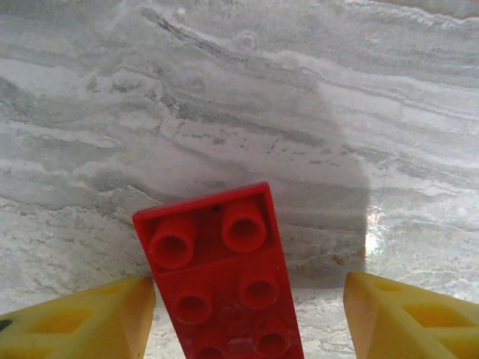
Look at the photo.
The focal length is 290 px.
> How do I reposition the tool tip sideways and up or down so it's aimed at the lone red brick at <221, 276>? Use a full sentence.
You point straight at the lone red brick at <221, 276> after moving 0.7 cm to the left and 1.6 cm up.
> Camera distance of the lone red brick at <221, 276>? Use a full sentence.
From the lens, the lone red brick at <221, 276> is about 7.6 cm away.
